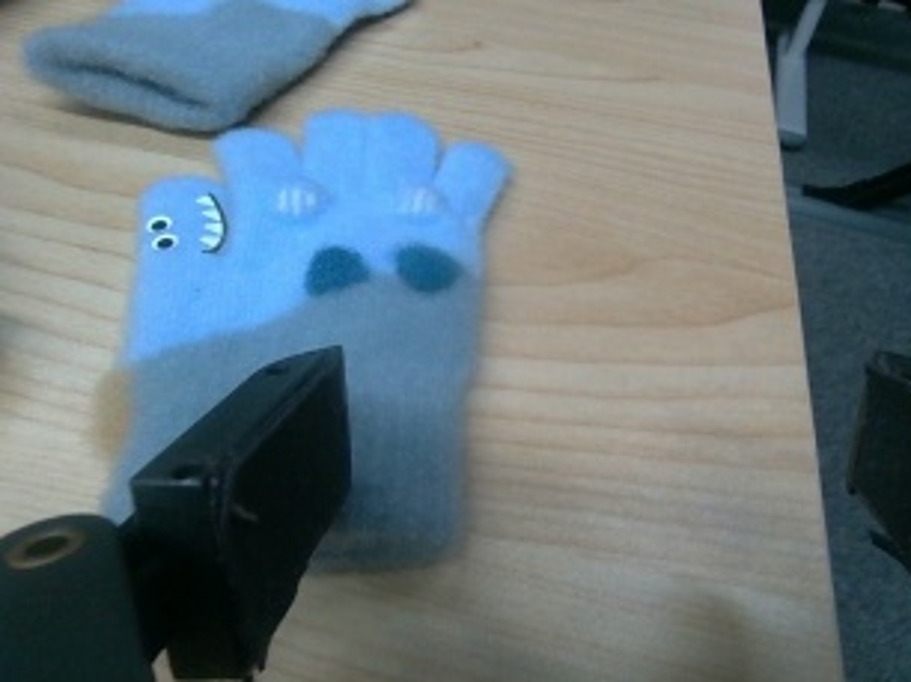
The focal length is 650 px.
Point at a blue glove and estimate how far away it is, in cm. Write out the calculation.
Location: (302, 317)
Edges: (129, 311), (478, 356)
Size in pixels = √((478 − 129)² + (356 − 311)²) = 352 px
Actual size ≈ 7.2 cm
Depth = focal length × actual size / size in pixels = 650 × 7.2 / 352 = 13.3 cm
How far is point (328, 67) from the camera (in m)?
0.21
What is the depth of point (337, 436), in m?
0.09
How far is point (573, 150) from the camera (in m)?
0.20
